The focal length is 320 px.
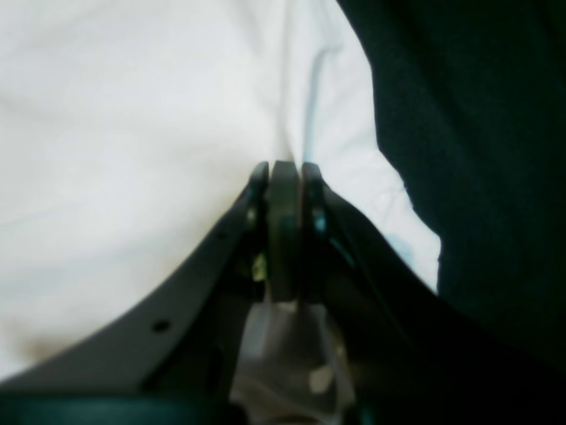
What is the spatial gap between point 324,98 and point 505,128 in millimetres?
73

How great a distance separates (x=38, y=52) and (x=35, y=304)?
0.096 metres

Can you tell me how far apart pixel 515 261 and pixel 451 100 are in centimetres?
6.8

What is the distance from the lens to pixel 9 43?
127 mm

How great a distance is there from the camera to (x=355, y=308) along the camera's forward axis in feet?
0.245

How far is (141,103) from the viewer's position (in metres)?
0.127

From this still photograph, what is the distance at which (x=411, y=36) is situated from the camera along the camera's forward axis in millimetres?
124

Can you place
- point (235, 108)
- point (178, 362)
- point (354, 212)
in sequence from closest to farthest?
1. point (178, 362)
2. point (354, 212)
3. point (235, 108)

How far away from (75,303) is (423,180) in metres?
0.142

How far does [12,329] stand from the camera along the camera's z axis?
0.395ft

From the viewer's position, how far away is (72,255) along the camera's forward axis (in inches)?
4.99

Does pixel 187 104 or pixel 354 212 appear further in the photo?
pixel 187 104

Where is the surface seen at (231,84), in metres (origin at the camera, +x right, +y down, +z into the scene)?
(-0.019, -0.047, 0.119)

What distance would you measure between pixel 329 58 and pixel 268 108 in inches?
1.11

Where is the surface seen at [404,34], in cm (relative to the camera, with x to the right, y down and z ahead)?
(4.7, -6.9, 12.4)

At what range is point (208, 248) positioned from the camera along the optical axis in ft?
0.257

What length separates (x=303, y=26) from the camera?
114 mm

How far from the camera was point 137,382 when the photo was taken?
0.046 metres

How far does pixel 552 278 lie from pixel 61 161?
0.196 metres

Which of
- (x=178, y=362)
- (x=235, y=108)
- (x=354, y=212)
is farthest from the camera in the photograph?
(x=235, y=108)

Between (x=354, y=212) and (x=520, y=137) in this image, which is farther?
(x=520, y=137)

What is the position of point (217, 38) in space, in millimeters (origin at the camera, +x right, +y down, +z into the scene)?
(-25, -66, 124)

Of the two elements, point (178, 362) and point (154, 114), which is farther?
point (154, 114)
